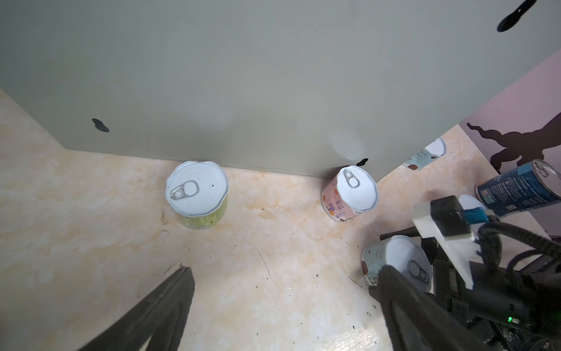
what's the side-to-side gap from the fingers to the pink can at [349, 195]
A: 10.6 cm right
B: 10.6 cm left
A
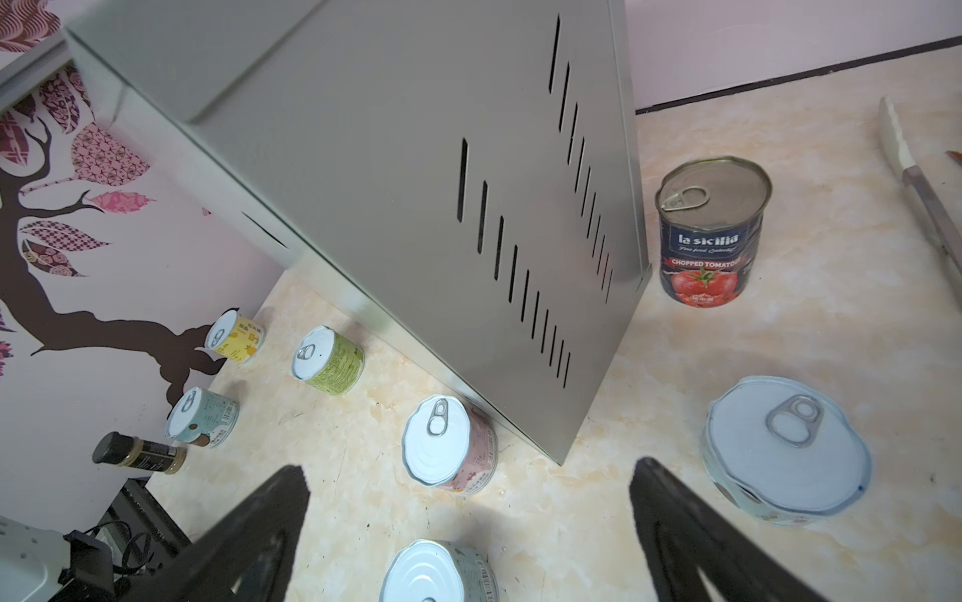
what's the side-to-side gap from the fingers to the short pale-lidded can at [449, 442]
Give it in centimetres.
1.4 cm left.
